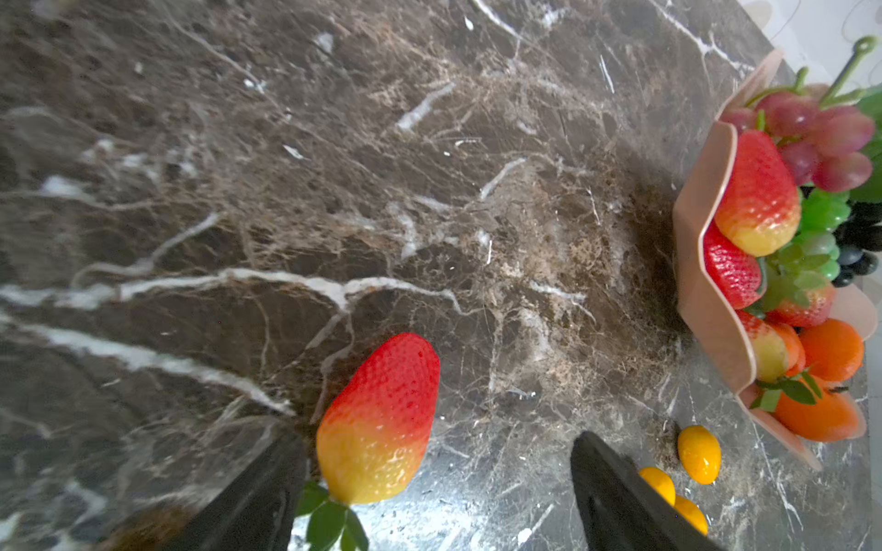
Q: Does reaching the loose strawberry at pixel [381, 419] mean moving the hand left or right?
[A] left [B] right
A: A
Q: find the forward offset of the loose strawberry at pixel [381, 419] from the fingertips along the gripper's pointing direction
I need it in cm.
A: 1.5 centimeters
